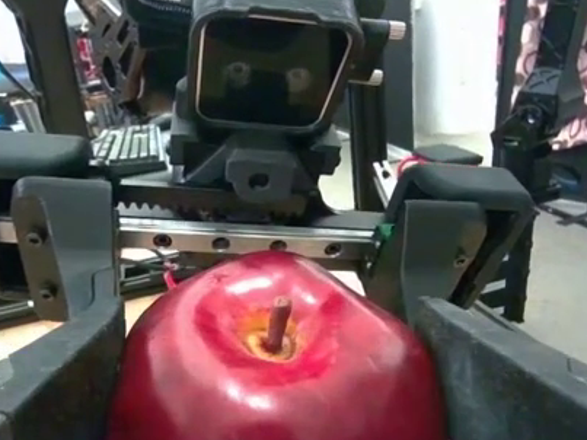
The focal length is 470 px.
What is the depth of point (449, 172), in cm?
15.9
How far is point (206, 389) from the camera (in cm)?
8.1
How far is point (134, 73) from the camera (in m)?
0.244
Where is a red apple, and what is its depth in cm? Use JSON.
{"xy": [278, 399], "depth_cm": 7.9}
